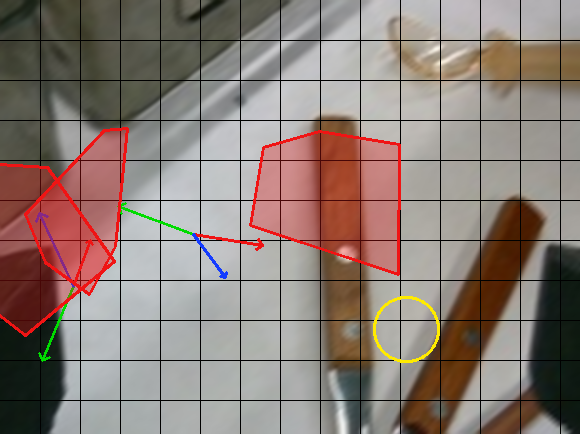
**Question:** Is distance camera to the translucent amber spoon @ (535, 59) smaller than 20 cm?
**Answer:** No

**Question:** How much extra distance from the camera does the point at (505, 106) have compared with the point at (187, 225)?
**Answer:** 5.9 cm

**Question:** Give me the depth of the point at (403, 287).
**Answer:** 21.8 cm

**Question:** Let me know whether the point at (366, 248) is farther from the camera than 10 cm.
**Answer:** Yes

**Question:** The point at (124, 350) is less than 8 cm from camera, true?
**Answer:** No

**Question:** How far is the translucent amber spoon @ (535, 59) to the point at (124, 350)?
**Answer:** 20.9 cm

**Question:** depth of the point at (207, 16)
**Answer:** 22.9 cm

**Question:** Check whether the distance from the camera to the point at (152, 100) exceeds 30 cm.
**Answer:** No

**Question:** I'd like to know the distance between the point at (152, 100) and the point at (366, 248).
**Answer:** 9.6 cm

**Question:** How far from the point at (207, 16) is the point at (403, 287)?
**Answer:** 11.9 cm

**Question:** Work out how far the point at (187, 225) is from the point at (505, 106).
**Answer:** 14.7 cm

